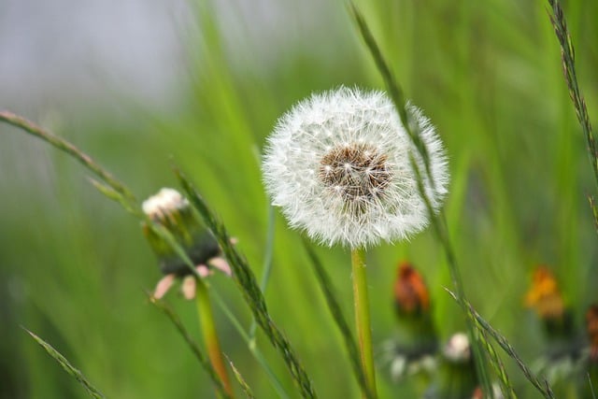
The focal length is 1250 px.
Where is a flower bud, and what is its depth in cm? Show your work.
Pixel: (185, 237)
Endpoints: (161, 190), (194, 293)
Apparent size = sqrt((194 - 161)**2 + (293 - 190)**2) = 108 px
Actual size ~ 2.8 cm
Depth = focal length * actual size / apparent size = 1250 * 2.8 / 108 = 32.4 cm
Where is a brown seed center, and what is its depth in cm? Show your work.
Pixel: (355, 172)
Endpoints: (320, 164), (390, 178)
Apparent size = sqrt((390 - 320)**2 + (178 - 164)**2) = 71 px
Actual size ~ 1.6 cm
Depth = focal length * actual size / apparent size = 1250 * 1.6 / 71 = 28.2 cm
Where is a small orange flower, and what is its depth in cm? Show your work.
Pixel: (545, 294)
Endpoints: (537, 266), (551, 319)
Apparent size = sqrt((551 - 537)**2 + (319 - 266)**2) = 55 px
Actual size ~ 1.6 cm
Depth = focal length * actual size / apparent size = 1250 * 1.6 / 55 = 36.4 cm
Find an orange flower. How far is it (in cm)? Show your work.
Pixel: (410, 291)
Endpoints: (404, 262), (415, 312)
Apparent size = sqrt((415 - 404)**2 + (312 - 262)**2) = 51 px
Actual size ~ 1.5 cm
Depth = focal length * actual size / apparent size = 1250 * 1.5 / 51 = 36.8 cm
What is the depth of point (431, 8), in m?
0.495
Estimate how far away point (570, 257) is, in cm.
38.6
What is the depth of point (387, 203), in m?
0.285
